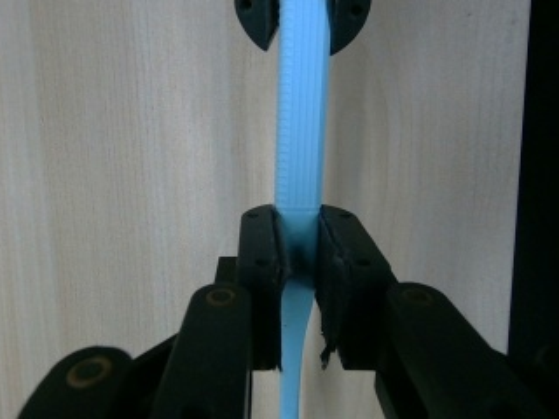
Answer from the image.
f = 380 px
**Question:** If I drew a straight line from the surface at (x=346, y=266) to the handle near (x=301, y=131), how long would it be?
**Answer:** About 3.3 cm, straight-line.

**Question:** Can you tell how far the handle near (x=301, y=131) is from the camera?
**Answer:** Somewhere near 8.8 cm.

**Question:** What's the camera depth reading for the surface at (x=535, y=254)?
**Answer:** It's about 16.4 cm away.

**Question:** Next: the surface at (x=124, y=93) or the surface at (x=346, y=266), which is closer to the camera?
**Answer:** The surface at (x=346, y=266) is nearer.

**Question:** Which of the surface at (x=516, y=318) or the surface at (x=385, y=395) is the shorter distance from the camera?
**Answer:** The surface at (x=385, y=395) is the nearer one.

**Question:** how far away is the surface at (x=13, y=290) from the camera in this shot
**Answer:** Its depth is about 16.7 cm.

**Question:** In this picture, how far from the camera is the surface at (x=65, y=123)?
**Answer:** The surface at (x=65, y=123) sits about 15.5 cm away.

